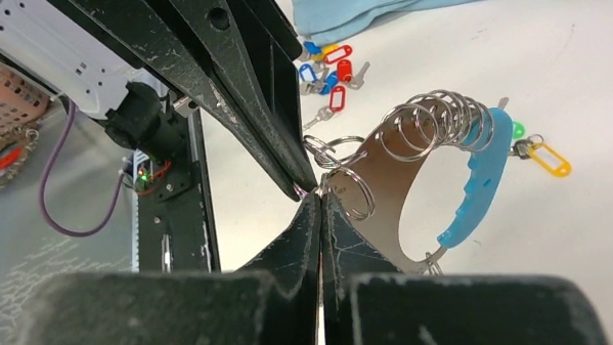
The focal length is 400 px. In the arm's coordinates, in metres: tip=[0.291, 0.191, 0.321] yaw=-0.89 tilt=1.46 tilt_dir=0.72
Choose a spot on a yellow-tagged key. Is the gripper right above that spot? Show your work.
Yellow-tagged key: at (539, 152)
Where the gripper would land: (429, 330)
Gap right in the image: about 0.149 m
Gap up in the image: about 0.177 m
Image right, in the arm's axes = (cos(yaw), sin(yaw)) = (cos(-0.89), sin(-0.89)) = (0.629, -0.777)
Image up, in the arm's axes = (-sin(yaw), cos(yaw)) = (0.777, 0.629)
Move = gap right * image right + gap up * image up = 0.149 * (0.629, -0.777) + 0.177 * (0.777, 0.629) = (0.231, -0.004) m
Goal = tip + move = (0.291, 0.191) + (0.231, -0.004) = (0.522, 0.187) m
Length of the move = sqrt(0.231^2 + (-0.004)^2) = 0.231 m
Lined up (within 0.02 m)? 0.231 >= 0.02, so no
